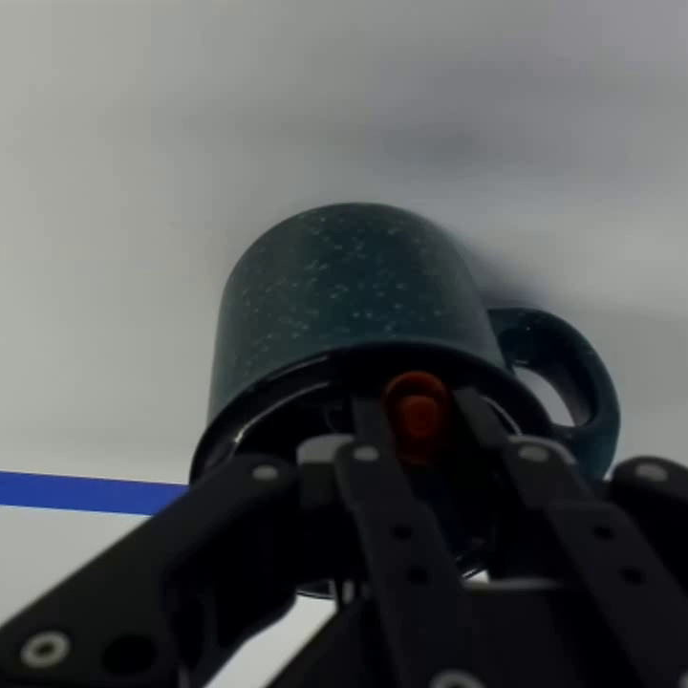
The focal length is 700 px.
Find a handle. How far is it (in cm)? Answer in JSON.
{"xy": [543, 345], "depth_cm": 24.8}
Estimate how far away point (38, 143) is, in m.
0.23
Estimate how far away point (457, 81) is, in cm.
21.9
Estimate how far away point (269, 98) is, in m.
0.22
